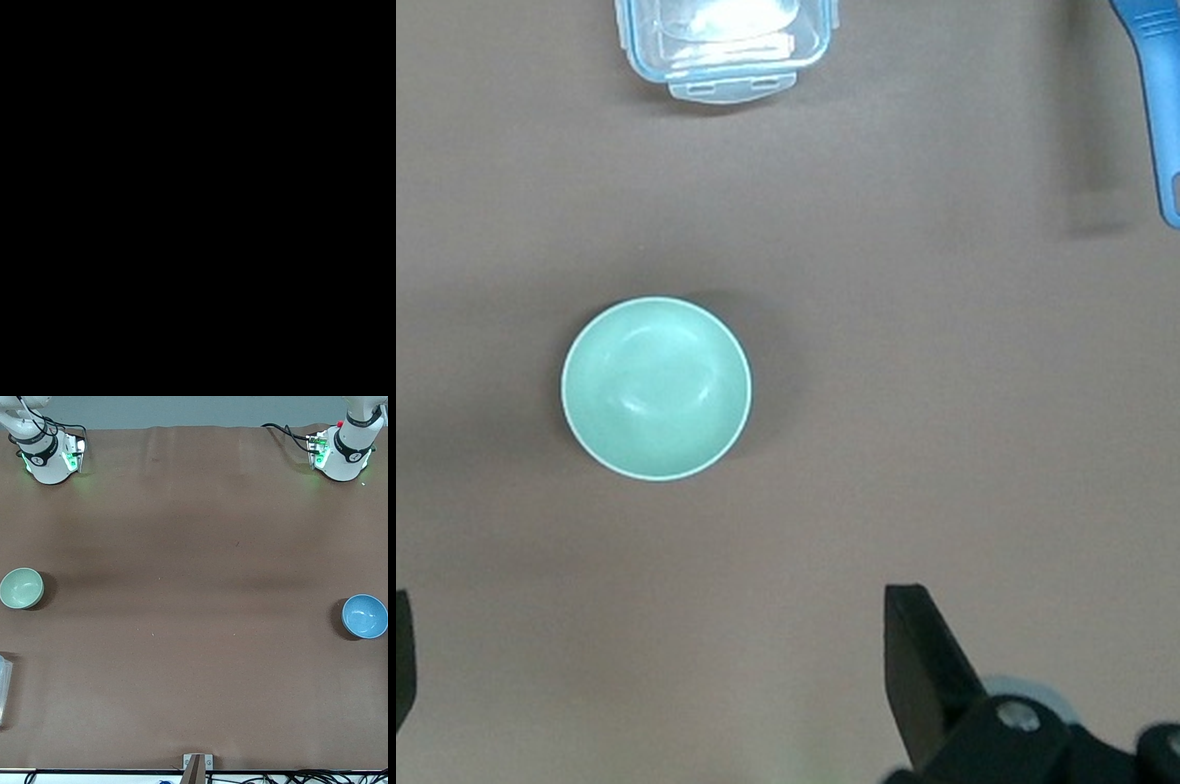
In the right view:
- I'm curious how wide the green bowl at (657, 388) is. Round it.
- 14 cm
- I'd like the distance from the camera to the green bowl at (657, 388). Round it.
- 61 cm
